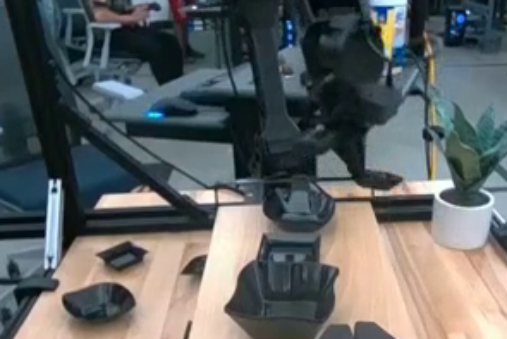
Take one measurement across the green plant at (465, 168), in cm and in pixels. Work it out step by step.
Physical size ~ 14.2 cm
Opposite edges: (457, 204), (478, 119)
Apparent size = sqrt((478 - 457)**2 + (204 - 119)**2) = 88 px
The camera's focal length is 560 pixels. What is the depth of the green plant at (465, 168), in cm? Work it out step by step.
Distance = focal length * physical size / apparent size = 560 * 14.2 / 88 = 90.4 cm
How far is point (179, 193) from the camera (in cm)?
97.4
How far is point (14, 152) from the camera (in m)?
2.013
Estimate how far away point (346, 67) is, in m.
0.634
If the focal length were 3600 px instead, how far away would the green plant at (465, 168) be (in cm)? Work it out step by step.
Distance = focal length * physical size / apparent size = 3600 * 14.2 / 88 = 580.9 cm
